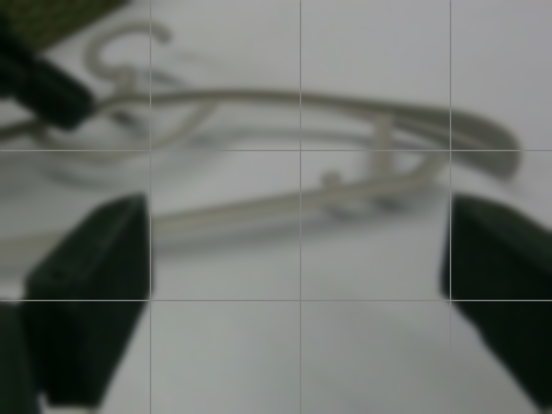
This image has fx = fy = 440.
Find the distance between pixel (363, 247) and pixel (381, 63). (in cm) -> 16.0
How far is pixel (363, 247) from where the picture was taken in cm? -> 21.4
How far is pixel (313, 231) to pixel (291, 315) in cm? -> 4.7
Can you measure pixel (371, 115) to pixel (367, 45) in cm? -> 9.8
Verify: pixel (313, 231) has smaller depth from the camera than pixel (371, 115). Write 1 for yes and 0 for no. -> 1
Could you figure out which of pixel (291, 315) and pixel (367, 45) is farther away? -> pixel (367, 45)
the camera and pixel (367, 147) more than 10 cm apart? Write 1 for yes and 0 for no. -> 1
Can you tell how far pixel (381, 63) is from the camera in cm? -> 31.2
